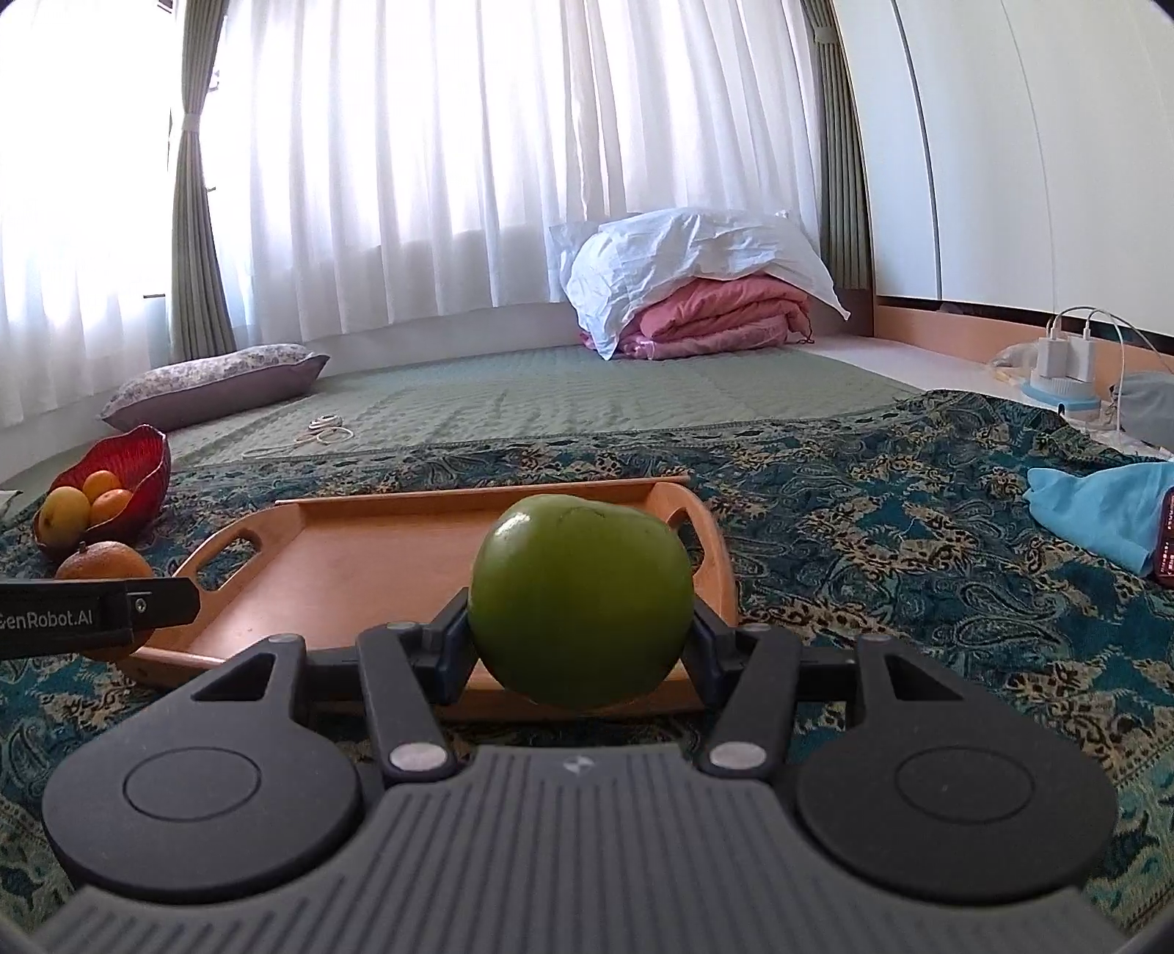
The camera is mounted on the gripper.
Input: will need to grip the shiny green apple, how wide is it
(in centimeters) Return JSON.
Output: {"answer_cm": 4.6}
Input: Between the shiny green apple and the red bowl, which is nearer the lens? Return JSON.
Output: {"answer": "shiny green apple"}
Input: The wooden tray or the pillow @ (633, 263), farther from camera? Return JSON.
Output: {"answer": "pillow"}
